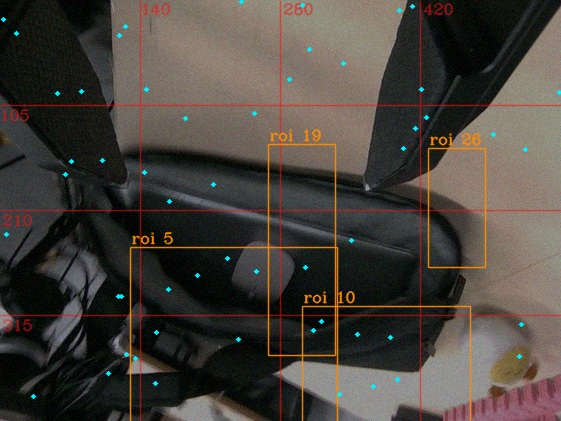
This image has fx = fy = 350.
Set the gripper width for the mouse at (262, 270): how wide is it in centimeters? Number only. 5.5
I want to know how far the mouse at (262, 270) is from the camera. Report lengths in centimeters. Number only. 34.2
